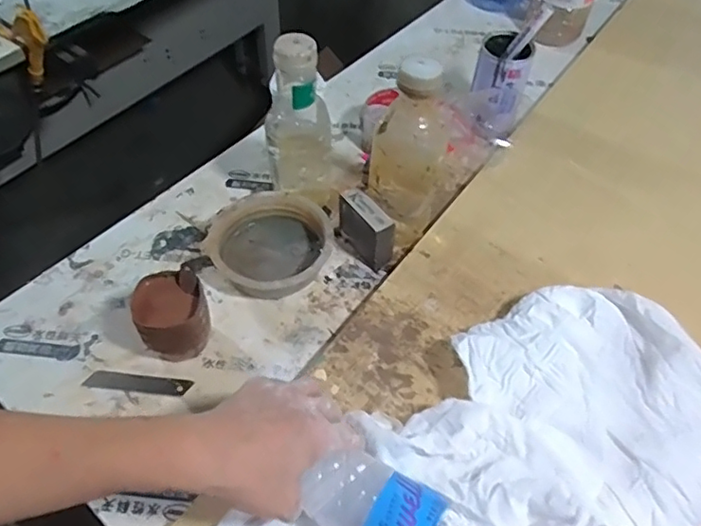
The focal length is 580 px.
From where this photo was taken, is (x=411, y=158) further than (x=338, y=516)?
Yes

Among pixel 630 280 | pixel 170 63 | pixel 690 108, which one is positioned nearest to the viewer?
pixel 630 280

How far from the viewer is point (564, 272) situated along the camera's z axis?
0.629 m

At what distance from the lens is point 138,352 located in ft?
1.865

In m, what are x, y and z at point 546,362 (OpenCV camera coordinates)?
(0.173, 0.088, 0.514)

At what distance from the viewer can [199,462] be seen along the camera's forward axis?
35.6cm

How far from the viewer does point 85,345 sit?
0.576 metres

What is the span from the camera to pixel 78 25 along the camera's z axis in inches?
34.49

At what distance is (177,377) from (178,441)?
21.7cm

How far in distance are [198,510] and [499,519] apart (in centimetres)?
23.8

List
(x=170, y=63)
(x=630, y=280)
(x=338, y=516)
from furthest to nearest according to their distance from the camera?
(x=170, y=63)
(x=630, y=280)
(x=338, y=516)

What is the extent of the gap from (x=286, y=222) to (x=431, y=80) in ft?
0.788

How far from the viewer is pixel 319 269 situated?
62.0cm

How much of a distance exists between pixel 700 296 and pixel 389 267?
0.332 metres

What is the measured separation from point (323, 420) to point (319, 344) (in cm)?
18.0

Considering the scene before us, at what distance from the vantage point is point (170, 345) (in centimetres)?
53.6

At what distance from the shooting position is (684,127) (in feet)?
2.599

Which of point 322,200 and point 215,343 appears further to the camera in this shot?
point 322,200

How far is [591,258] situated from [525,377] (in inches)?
7.94

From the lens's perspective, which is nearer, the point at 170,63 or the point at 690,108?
the point at 690,108

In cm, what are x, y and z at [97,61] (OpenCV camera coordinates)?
(-59.0, -46.9, 133.8)

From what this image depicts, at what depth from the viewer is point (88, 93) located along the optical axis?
4.625ft

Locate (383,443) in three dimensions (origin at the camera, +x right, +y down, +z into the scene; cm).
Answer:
(2.6, 14.4, 46.3)
